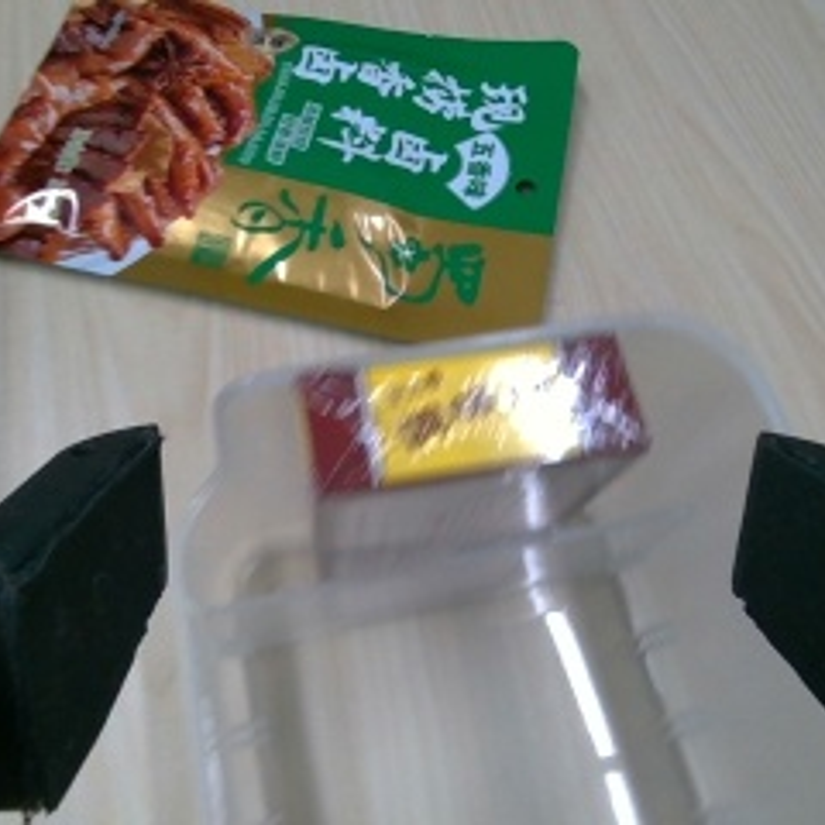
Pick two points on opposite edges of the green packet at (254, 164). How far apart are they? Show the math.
True span ≈ 22.7 cm
Edge pixels: (1, 136), (557, 199)
Span in the image = sqrt((557 - 1)^2 + (199 - 136)^2) = 560 px
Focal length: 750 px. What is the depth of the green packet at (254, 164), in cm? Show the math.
Depth = focal length * true span / span in the image = 750 * 22.7 / 560 = 30.4 cm
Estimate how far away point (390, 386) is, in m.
0.128
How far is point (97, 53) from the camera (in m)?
0.321
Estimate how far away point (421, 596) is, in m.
0.209
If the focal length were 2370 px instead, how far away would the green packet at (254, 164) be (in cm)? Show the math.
Depth = focal length * true span / span in the image = 2370 * 22.7 / 560 = 96.1 cm
